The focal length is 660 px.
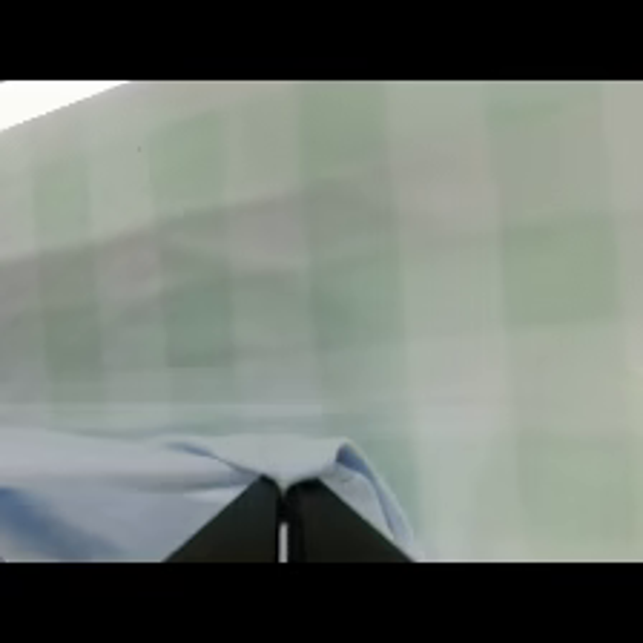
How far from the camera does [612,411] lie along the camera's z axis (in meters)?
0.23

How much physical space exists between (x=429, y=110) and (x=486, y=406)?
121 mm

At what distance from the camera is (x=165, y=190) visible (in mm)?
323

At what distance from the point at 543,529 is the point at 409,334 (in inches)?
3.51

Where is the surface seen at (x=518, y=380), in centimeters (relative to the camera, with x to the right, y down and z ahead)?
(9.0, 0.8, 24.9)

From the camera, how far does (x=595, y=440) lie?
0.24 metres

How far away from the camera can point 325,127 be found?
28.6cm

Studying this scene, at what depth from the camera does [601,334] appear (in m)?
0.24

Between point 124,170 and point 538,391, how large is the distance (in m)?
0.22

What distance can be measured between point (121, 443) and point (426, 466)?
0.506 feet

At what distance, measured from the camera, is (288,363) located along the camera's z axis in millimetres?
292

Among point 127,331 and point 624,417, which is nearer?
point 624,417

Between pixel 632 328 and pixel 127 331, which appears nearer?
pixel 632 328

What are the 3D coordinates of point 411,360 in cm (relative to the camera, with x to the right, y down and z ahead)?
(5.4, 0.1, 26.7)

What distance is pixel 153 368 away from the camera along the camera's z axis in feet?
1.07

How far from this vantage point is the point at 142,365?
328 millimetres

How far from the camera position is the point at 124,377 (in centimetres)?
33.3

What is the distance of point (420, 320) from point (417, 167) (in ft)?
0.20

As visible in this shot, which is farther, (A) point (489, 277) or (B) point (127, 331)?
(B) point (127, 331)

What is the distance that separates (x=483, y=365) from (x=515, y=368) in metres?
0.01

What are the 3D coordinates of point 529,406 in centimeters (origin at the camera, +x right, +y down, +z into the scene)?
(9.4, 1.8, 24.6)
